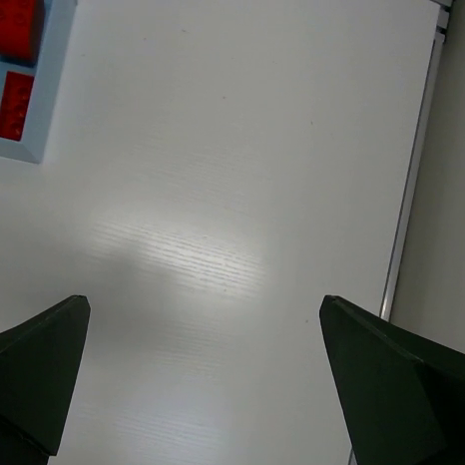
**Left or right of the gripper: the red lego seen at (16, 20)? Reply in plain English.**
To reach the red lego seen at (16, 20), the hand has to go left.

**From the tips of the fingers, how far forward along the approach axis is the red lego seen at (16, 20)? No need to be exact. Reply in plain English.**
The red lego seen at (16, 20) lies ahead of the gripper tips, along the gripper axis, by 27 cm.

